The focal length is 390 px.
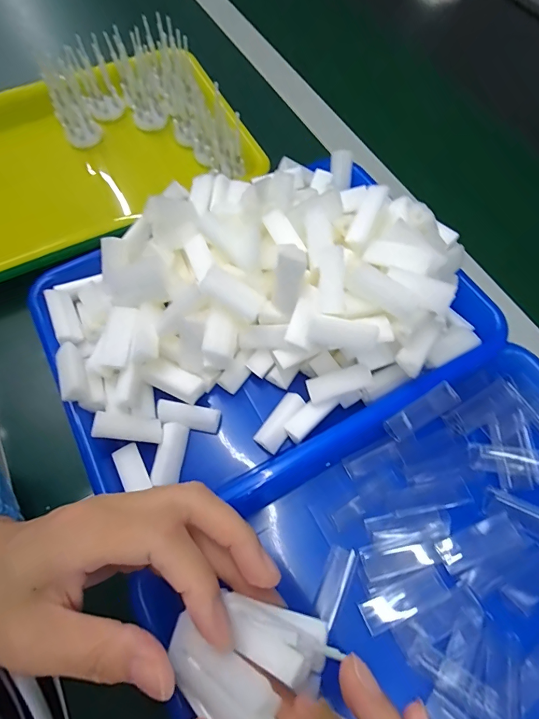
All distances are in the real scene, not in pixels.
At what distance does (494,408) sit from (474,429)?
23 mm

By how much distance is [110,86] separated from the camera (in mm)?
433

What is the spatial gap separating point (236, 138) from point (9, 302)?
10.20 inches

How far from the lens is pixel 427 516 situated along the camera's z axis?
266mm

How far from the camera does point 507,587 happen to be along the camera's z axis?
0.248m

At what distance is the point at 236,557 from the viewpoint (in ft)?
0.576

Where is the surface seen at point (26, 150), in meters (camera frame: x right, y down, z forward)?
(-0.283, -0.243, 0.455)

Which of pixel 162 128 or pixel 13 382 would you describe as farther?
pixel 162 128

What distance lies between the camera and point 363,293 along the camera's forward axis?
10.63 inches

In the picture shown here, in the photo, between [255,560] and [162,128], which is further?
[162,128]

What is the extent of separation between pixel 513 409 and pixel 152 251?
0.294 metres

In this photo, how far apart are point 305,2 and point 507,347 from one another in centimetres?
167.2

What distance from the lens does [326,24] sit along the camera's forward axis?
148.9 cm

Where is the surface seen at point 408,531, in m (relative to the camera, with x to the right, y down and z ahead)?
(0.094, 0.117, 0.265)

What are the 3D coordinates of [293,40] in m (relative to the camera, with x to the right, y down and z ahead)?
(0.087, -1.181, 1.447)

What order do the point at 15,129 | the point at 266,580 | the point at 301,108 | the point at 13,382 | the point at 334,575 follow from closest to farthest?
the point at 266,580, the point at 334,575, the point at 13,382, the point at 15,129, the point at 301,108

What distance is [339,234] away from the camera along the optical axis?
0.302 m

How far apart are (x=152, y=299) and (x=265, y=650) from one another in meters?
0.228

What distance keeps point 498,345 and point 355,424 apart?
0.439 ft

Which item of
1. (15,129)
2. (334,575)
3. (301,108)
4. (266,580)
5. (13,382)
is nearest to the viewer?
(266,580)

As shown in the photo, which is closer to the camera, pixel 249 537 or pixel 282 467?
pixel 249 537

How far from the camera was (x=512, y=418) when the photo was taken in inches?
11.25

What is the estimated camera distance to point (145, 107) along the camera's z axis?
1.380 feet
